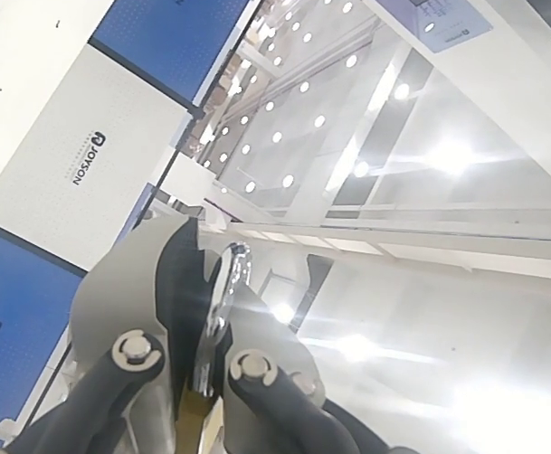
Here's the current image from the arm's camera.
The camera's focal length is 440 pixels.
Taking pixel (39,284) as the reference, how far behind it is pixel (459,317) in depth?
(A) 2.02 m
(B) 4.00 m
A
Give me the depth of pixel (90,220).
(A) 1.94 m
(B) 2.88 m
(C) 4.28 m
B
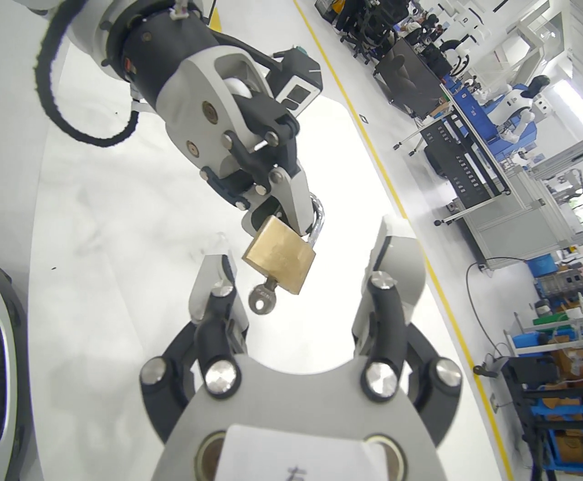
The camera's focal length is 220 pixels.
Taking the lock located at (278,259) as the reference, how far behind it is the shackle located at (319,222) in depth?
0.04 m
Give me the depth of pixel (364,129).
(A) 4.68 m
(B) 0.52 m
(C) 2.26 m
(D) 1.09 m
C
